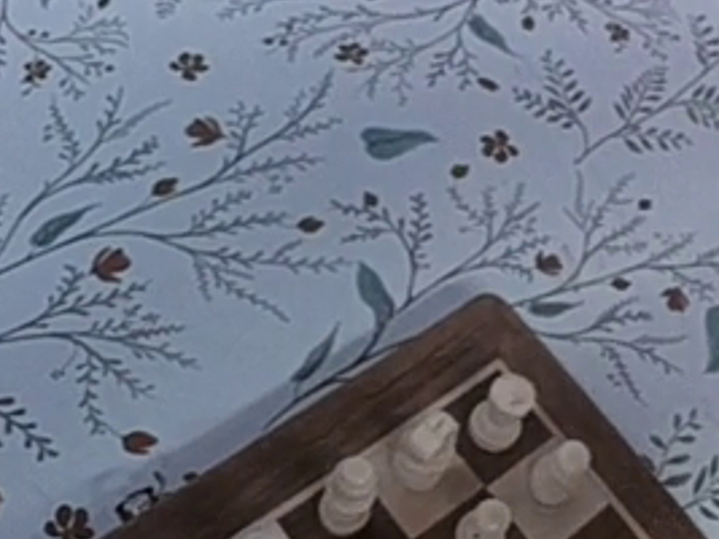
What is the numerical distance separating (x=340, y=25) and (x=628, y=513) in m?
0.257

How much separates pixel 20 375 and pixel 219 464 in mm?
90

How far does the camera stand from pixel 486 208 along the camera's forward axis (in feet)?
1.237

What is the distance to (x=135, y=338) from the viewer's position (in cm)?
33.2

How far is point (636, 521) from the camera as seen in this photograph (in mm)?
287

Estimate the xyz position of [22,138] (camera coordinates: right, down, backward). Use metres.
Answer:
(-0.144, -0.057, -0.375)

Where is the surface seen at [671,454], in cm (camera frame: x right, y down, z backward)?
(11.8, 6.8, -32.9)

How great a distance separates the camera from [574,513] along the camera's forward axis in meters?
0.287

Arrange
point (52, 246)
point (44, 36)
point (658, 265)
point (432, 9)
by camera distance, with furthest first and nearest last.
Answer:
point (432, 9) > point (44, 36) > point (658, 265) > point (52, 246)

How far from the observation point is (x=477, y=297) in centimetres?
32.7

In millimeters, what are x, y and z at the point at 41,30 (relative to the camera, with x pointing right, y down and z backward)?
(-149, -115, -409)

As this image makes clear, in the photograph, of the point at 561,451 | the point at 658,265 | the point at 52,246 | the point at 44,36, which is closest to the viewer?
the point at 561,451

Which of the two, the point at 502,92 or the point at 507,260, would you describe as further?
the point at 502,92

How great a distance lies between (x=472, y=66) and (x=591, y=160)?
7.1 centimetres

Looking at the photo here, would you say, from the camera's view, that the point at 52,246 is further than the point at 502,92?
No

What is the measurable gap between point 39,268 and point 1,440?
7.2cm

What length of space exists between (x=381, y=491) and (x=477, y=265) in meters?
0.113

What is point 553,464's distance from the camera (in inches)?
10.76

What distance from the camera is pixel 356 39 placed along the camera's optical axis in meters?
0.420

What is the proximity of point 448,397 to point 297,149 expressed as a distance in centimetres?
13.4

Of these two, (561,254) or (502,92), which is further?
(502,92)

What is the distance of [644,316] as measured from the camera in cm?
35.8

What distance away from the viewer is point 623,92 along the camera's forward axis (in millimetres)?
421
